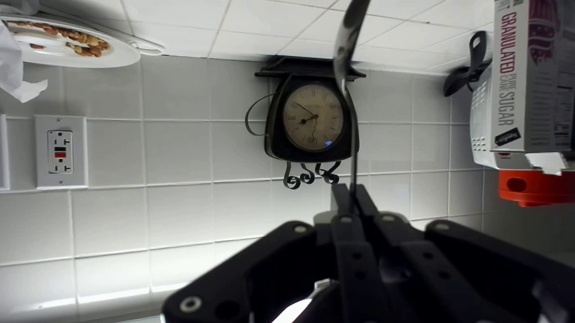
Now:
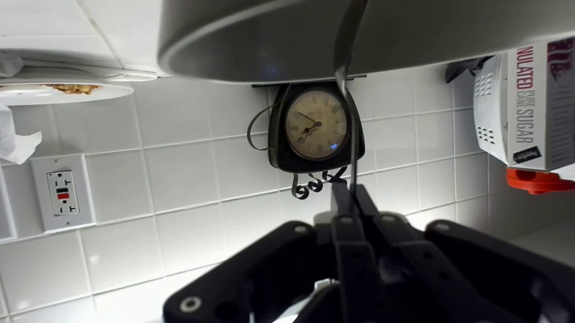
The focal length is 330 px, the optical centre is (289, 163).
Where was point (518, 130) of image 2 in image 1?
[500, 113]
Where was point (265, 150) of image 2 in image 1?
[261, 135]
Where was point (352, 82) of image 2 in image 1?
[352, 84]
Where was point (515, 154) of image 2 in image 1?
[496, 137]
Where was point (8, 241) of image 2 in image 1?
[1, 191]
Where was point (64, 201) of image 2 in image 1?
[61, 160]
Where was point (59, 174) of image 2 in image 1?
[59, 133]
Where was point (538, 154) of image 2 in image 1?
[518, 135]
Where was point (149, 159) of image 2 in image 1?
[148, 131]
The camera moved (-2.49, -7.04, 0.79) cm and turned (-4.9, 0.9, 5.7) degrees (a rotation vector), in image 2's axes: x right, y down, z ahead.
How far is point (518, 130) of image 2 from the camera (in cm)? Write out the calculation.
Match in image 1: (500, 113)
Lens distortion: small
Corrected for the turn = (500, 113) rotated by (4.9, -0.9, -5.7) degrees = (489, 64)
Shift in y = 64 - 130 = -66 px
Pixels from centre = 64 - 163 = -99 px
Depth = (focal length · move down - pixels from centre · move ahead) / shift = (330 · (-7.04) - (-99) · 0.79) / (-66) = (-2323.2 - (-78.21)) / (-66) = -2244.99 / (-66) = 34.0 cm
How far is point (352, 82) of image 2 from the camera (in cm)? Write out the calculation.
Match in image 1: (352, 84)
Lens distortion: small
Corrected for the turn = (352, 84) rotated by (4.9, -0.9, -5.7) degrees = (338, 48)
Shift in y = 48 - 82 = -34 px
Pixels from centre = 48 - 163 = -115 px
Depth = (focal length · move down - pixels from centre · move ahead) / shift = (330 · (-7.04) - (-115) · 0.79) / (-34) = (-2323.2 - (-90.85)) / (-34) = -2232.35 / (-34) = 65.7 cm
